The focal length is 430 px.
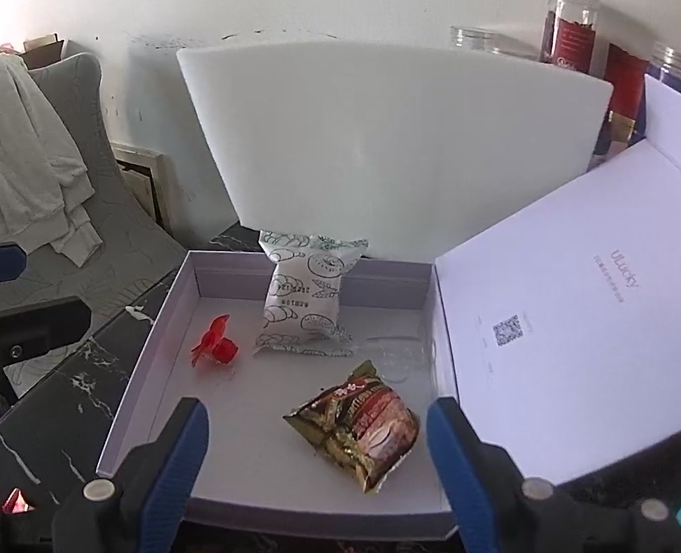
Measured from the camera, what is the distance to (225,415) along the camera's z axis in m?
0.309

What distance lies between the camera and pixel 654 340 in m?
0.189

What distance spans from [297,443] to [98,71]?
2.866ft

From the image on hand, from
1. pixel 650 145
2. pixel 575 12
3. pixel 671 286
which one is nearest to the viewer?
pixel 671 286

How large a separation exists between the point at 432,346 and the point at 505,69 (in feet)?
0.744

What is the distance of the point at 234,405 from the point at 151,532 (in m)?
0.268

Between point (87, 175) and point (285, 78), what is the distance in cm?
69.4

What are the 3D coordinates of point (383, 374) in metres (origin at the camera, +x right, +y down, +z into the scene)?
(0.035, 0.079, 0.341)

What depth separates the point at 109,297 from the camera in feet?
2.551

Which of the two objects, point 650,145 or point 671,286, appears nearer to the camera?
point 671,286

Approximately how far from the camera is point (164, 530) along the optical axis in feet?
0.207

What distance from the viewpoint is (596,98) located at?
257mm

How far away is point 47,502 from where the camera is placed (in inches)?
9.20

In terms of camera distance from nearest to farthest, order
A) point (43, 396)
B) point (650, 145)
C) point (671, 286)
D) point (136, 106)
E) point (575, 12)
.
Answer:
point (671, 286)
point (650, 145)
point (43, 396)
point (575, 12)
point (136, 106)

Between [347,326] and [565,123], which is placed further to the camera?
[347,326]

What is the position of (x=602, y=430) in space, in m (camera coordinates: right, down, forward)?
(0.137, 0.078, 0.183)

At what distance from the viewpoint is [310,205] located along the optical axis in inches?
16.84

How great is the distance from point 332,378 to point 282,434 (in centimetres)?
6.4

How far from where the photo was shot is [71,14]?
0.780 m

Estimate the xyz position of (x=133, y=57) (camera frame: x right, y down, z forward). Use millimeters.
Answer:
(-439, -479, 764)

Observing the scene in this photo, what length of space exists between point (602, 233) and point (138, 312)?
41.1 cm

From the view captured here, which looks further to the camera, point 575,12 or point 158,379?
point 575,12

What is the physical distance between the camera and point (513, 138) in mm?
304
